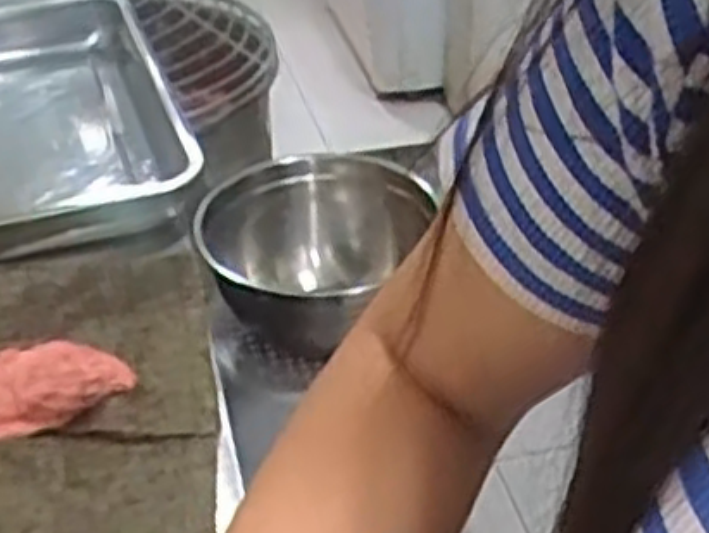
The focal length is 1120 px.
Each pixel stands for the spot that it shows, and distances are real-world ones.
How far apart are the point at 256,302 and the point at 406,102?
1092 millimetres

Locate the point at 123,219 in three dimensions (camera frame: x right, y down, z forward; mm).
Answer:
(-162, -33, 793)

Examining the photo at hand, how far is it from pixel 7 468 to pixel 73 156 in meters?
0.326

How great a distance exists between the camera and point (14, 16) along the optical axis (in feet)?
3.491

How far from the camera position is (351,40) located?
2542 millimetres

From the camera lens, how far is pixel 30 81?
101.5 centimetres

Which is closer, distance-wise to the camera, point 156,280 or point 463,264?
point 463,264

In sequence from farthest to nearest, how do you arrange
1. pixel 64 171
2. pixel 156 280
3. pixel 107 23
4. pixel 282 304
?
pixel 282 304 > pixel 107 23 > pixel 64 171 > pixel 156 280

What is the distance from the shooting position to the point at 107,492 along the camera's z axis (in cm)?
61.6

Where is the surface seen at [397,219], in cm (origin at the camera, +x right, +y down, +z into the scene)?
(4.7, -5.1, 123.2)

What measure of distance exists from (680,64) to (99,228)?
0.625 m

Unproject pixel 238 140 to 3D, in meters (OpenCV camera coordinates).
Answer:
(-0.147, -0.160, 1.422)

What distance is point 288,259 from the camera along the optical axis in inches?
52.18

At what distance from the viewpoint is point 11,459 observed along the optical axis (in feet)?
2.064

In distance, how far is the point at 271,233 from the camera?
1.314 metres

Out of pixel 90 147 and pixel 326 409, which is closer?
pixel 326 409

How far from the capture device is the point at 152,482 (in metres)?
0.624

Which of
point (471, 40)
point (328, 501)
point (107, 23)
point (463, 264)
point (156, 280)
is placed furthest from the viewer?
point (471, 40)

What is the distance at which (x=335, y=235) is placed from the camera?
1321 millimetres

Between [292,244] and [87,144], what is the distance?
467mm

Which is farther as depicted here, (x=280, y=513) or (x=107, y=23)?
(x=107, y=23)

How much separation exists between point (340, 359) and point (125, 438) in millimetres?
294

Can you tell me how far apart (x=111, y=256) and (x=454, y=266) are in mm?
523
